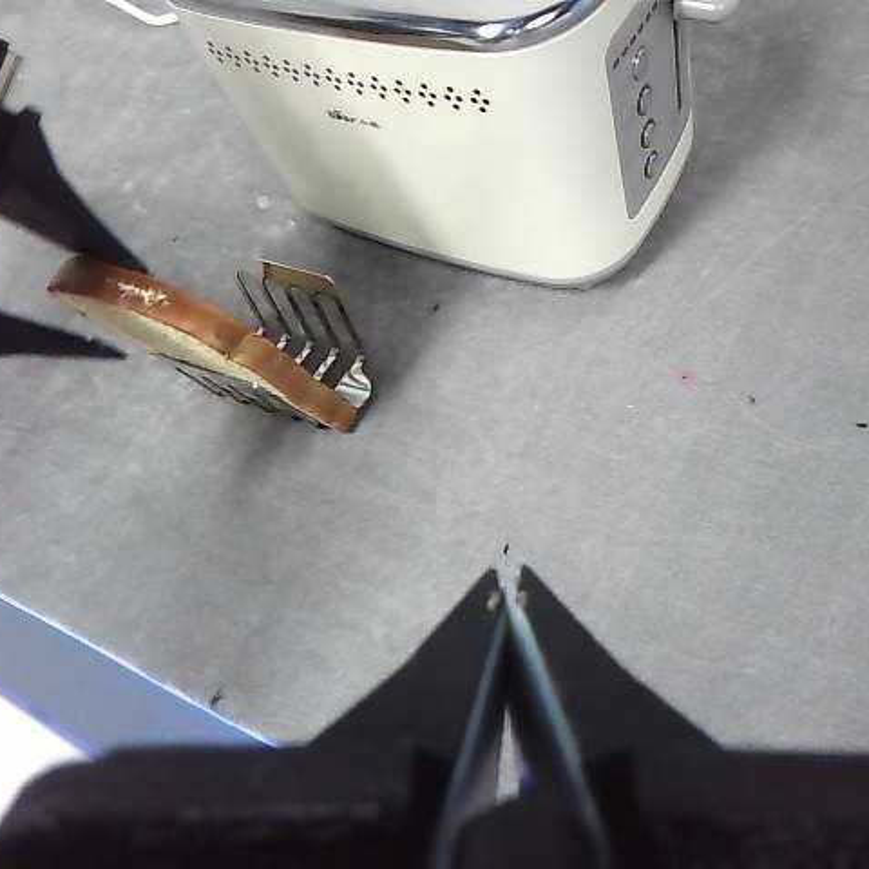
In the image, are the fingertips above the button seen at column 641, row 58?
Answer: no
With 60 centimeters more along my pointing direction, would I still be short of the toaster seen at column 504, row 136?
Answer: no
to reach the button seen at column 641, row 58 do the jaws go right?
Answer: yes
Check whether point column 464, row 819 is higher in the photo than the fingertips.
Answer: no
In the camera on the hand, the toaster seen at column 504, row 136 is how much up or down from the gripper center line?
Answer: up 6.3 centimeters
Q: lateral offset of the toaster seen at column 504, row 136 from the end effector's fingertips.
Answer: left 0.2 centimeters
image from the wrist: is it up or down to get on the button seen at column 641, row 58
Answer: up
